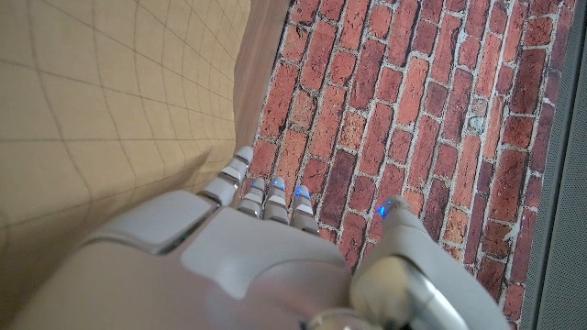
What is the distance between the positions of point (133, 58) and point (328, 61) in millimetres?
508

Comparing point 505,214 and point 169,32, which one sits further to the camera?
point 505,214

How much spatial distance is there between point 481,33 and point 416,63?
0.745 feet

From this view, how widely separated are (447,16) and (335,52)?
0.34 metres

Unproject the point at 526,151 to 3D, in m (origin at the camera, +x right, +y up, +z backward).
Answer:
(0.645, 0.053, -0.573)

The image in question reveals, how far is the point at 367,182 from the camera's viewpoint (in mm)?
539

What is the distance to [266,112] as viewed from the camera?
53.0 centimetres

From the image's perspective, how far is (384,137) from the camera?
547 millimetres

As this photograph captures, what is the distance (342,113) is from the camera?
542 mm

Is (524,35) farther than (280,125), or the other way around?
(524,35)

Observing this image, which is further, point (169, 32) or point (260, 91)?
point (260, 91)

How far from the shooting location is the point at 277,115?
53.2 centimetres

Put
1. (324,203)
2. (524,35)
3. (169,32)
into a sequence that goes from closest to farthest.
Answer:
(169,32)
(324,203)
(524,35)

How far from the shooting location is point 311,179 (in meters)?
0.53

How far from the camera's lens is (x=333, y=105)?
54.2 centimetres

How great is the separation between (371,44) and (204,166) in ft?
1.82

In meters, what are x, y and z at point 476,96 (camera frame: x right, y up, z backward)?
(0.510, 0.199, -0.580)

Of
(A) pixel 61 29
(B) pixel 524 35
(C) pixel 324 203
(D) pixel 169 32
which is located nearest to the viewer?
(A) pixel 61 29

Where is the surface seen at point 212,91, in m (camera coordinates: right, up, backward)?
(-0.097, 0.085, -0.232)

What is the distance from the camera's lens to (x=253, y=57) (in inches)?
14.00

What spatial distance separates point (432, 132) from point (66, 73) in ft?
2.20

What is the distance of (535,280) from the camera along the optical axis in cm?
109.7

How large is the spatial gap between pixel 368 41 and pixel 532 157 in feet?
1.79
